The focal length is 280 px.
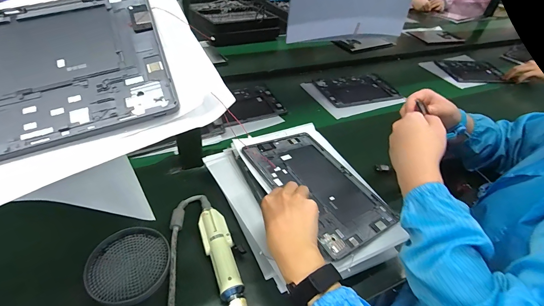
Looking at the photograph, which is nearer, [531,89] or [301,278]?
[301,278]

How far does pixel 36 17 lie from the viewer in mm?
281

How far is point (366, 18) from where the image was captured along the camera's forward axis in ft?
3.06

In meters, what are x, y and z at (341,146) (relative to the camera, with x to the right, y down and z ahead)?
(0.171, -0.015, 0.689)

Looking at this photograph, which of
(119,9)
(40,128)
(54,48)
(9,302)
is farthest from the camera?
(9,302)

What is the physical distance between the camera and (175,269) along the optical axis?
41.6 centimetres

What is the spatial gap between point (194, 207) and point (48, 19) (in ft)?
1.10

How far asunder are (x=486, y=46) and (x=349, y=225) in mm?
1523

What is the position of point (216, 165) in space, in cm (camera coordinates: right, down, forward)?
(-10.7, 2.5, 54.1)

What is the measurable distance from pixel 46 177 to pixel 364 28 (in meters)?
1.00

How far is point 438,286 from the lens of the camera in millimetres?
313

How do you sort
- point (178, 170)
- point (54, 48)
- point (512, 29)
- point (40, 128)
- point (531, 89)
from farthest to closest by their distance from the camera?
1. point (512, 29)
2. point (531, 89)
3. point (178, 170)
4. point (54, 48)
5. point (40, 128)

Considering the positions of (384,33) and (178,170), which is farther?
(384,33)

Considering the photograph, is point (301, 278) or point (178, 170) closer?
point (301, 278)

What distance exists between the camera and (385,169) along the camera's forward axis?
0.63 meters

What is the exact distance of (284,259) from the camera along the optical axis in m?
0.33

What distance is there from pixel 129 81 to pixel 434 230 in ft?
1.18

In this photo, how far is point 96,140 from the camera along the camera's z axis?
22.6 centimetres

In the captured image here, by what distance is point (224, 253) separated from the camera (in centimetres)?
42.6

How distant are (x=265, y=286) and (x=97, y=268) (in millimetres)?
250

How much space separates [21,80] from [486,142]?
725 millimetres

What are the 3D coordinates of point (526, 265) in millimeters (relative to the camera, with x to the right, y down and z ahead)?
(277, 123, 306)

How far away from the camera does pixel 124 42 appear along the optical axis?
270 mm
